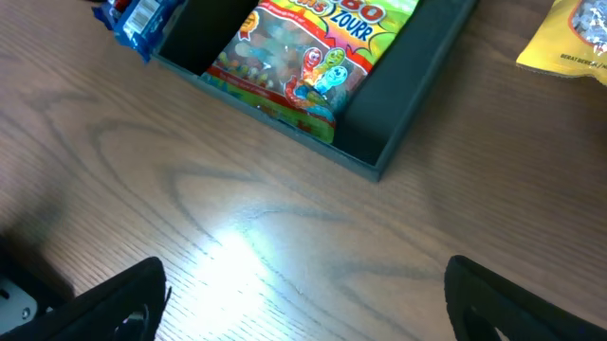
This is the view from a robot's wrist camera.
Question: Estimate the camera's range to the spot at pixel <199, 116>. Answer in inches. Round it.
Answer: It's roughly 12 inches from the lens.

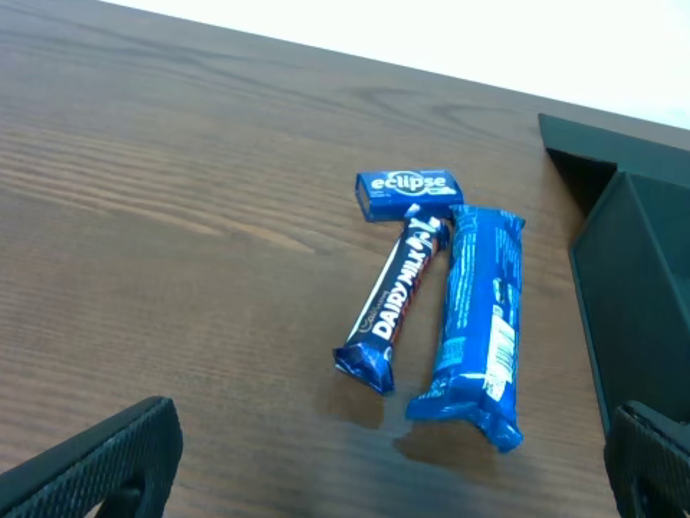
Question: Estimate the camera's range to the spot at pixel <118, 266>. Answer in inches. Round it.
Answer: It's roughly 12 inches from the lens.

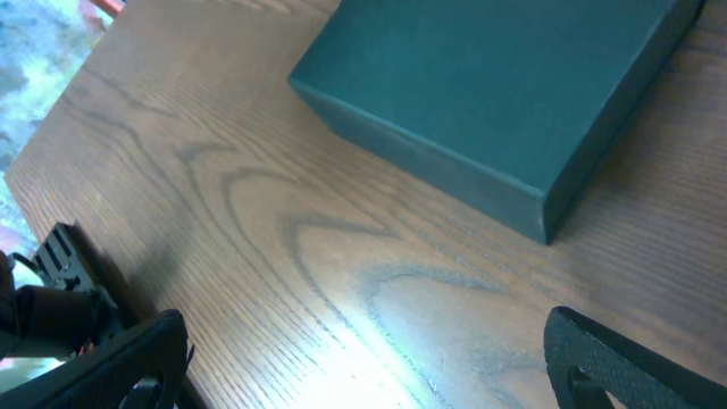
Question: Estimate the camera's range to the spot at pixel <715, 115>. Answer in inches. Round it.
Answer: It's roughly 8 inches from the lens.

